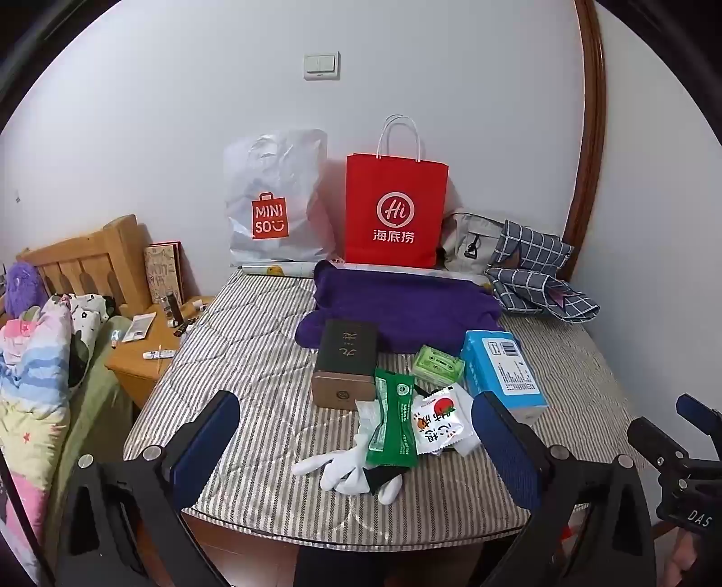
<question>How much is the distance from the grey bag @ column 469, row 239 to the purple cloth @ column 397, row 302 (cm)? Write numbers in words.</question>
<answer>Twenty-seven centimetres</answer>
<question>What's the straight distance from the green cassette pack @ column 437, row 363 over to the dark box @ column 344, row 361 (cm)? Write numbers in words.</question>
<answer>Fifteen centimetres</answer>
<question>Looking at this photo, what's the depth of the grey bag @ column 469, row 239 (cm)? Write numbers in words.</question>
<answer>Sixty-three centimetres</answer>
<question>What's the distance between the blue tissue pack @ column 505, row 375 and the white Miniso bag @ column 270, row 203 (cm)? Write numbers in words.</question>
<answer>Fifty-five centimetres</answer>
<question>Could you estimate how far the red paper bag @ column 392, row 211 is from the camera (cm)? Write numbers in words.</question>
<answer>Sixty centimetres</answer>
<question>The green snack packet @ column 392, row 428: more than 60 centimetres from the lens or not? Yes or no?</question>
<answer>No</answer>
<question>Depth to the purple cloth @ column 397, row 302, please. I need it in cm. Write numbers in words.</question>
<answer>Fifty-six centimetres</answer>
